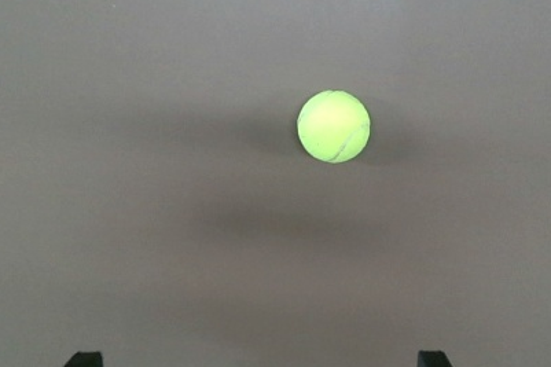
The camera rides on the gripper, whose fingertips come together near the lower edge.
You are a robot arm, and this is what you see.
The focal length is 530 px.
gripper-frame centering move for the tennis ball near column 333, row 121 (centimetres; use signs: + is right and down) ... (4, -7)
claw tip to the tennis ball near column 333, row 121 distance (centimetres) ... 32
